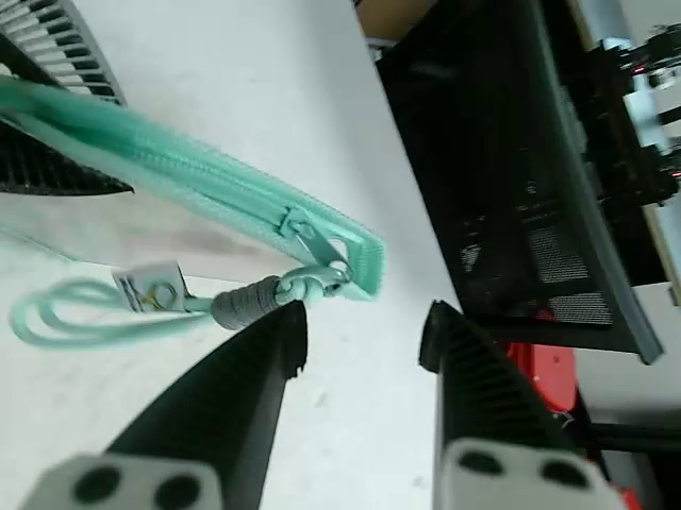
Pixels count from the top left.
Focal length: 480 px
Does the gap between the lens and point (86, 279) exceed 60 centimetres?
no
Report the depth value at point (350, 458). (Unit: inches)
I'd estimate 18 inches.
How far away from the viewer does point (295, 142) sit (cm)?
Its depth is about 49 centimetres.
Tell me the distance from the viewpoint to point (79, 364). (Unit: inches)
Looks like 13 inches.
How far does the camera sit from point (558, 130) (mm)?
I'd estimate 497 millimetres.
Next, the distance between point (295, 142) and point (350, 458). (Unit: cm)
Approximately 32 centimetres.
